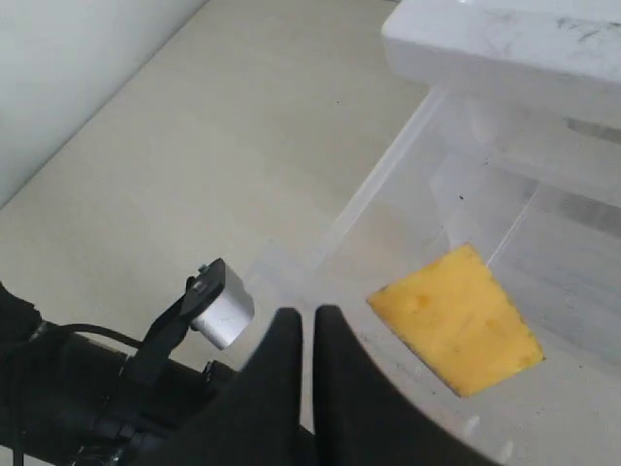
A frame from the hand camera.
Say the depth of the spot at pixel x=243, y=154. Estimated at 0.519 m.
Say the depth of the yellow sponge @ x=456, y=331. Estimated at 0.150 m.
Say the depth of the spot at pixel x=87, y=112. Estimated at 0.686 m.
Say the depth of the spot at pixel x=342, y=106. Estimated at 0.498 m.
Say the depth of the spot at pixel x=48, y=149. Estimated at 0.670 m.
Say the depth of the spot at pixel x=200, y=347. Estimated at 0.410 m.
